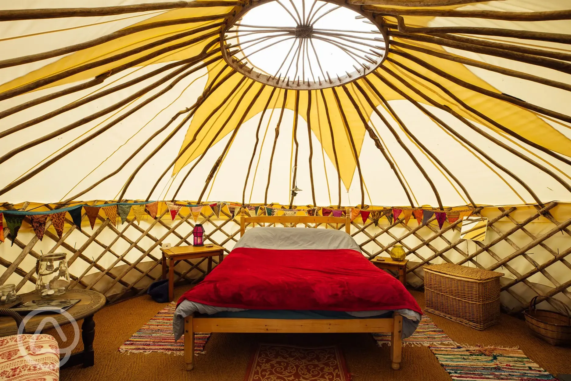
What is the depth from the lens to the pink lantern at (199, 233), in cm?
350.6
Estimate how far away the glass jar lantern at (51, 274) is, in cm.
171.7
